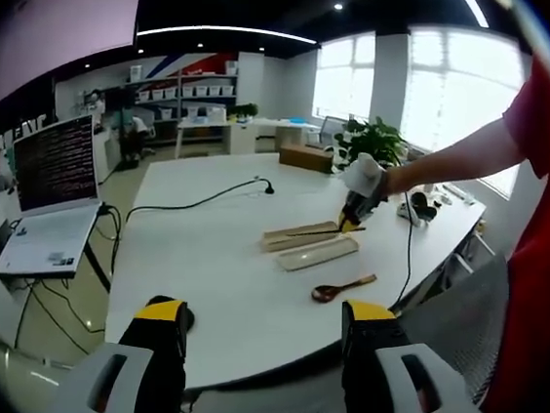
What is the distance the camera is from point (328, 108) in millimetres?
3968

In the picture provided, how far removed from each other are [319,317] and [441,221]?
82.2 cm

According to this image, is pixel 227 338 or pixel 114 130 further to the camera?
pixel 114 130

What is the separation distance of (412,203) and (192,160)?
1.21 meters

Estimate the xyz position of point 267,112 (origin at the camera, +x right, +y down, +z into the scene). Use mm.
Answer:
(-211, -2767, 5672)

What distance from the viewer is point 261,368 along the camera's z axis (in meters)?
0.25

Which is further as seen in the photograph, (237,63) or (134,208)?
(237,63)

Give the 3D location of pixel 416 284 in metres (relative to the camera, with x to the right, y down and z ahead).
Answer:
(0.373, 0.203, 0.419)

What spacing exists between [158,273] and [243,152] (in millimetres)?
3030

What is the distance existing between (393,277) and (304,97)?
514.5 cm

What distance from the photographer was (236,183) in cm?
87.9

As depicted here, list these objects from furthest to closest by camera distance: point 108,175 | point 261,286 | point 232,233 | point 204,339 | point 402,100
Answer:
point 108,175 → point 402,100 → point 232,233 → point 261,286 → point 204,339

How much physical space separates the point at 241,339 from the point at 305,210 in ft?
1.64

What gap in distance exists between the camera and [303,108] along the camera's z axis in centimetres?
475.7

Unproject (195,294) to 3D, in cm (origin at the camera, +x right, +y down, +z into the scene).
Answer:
(-16.2, 17.8, 37.1)

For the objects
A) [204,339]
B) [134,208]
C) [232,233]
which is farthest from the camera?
[134,208]

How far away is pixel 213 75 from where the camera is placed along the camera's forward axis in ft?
15.52

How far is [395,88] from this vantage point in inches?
89.18

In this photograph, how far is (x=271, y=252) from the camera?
0.51 m

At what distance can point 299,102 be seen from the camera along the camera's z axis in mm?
4880

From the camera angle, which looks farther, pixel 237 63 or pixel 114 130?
pixel 237 63

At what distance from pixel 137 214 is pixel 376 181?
0.71m

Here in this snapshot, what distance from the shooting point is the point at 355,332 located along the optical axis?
0.247 feet
